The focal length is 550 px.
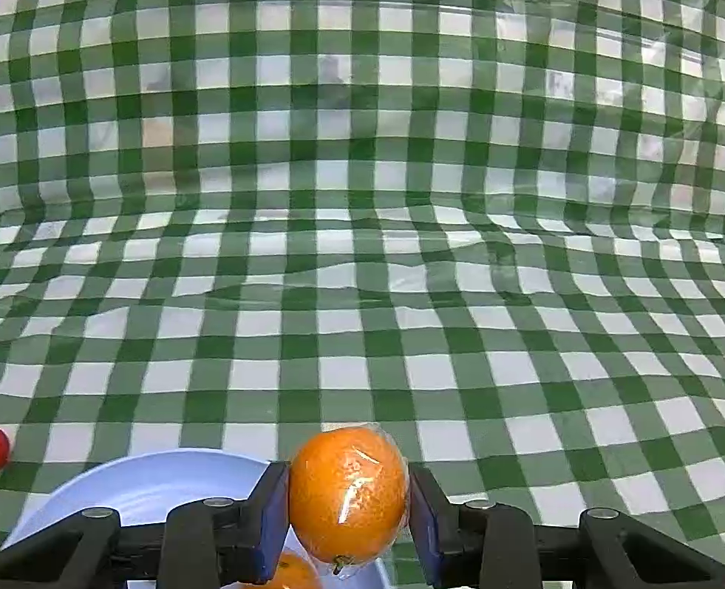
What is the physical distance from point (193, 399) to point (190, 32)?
368 millimetres

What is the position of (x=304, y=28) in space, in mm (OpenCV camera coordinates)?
(-56, -269, 511)

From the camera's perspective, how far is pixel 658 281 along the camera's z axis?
51.3 cm

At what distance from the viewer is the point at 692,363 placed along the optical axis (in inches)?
16.02

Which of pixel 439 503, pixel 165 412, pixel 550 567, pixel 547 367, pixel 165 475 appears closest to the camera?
pixel 550 567

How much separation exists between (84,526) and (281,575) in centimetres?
15.4

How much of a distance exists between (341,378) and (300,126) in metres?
0.291

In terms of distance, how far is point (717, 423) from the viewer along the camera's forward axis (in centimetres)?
34.5

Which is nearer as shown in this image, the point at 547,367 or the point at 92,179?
the point at 547,367

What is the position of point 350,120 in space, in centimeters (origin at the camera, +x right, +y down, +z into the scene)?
(-1.1, -17.9, 54.8)

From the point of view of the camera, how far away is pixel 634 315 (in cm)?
45.9

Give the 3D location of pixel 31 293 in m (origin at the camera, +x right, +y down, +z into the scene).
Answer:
(-0.294, -0.007, 0.431)

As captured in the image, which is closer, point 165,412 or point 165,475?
point 165,475

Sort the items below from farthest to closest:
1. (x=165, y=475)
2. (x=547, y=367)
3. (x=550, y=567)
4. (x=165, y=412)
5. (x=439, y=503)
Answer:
(x=547, y=367)
(x=165, y=412)
(x=165, y=475)
(x=439, y=503)
(x=550, y=567)

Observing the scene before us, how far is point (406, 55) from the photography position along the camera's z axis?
52.8 centimetres

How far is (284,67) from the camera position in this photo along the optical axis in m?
0.523

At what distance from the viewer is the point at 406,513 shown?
0.129 metres

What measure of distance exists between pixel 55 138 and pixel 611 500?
603mm

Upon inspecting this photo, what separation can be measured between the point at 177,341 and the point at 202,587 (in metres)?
0.347

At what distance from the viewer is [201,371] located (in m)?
0.368

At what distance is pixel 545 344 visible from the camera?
1.345 ft

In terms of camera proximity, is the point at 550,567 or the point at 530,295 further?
the point at 530,295

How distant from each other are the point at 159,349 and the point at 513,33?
0.461 metres
